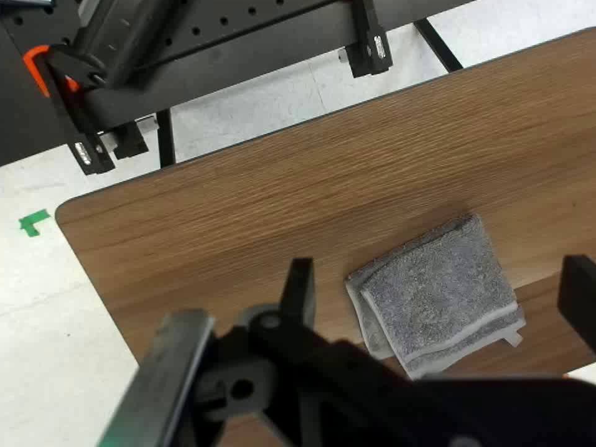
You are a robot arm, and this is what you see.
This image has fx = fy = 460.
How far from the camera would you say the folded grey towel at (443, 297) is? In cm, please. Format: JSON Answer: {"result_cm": 57.1}
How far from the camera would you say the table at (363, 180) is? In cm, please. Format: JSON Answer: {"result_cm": 51.9}
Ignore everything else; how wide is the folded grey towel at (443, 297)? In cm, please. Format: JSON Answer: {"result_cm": 19.5}
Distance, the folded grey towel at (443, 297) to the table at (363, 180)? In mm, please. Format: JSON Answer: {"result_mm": 182}
